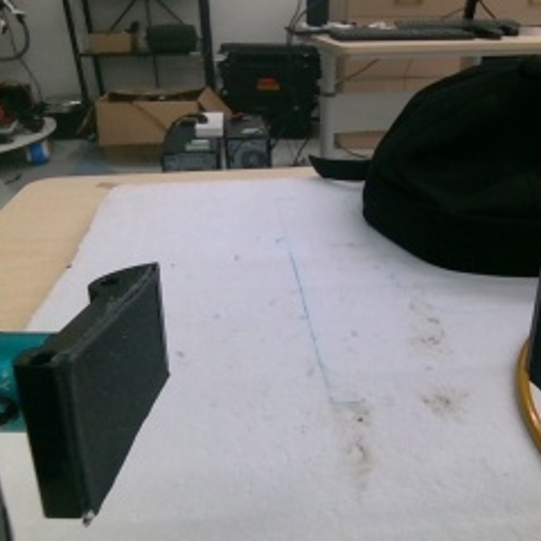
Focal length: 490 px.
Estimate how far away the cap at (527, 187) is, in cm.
30.0
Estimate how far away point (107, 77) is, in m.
3.085
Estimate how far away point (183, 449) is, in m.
0.180
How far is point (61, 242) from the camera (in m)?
0.369
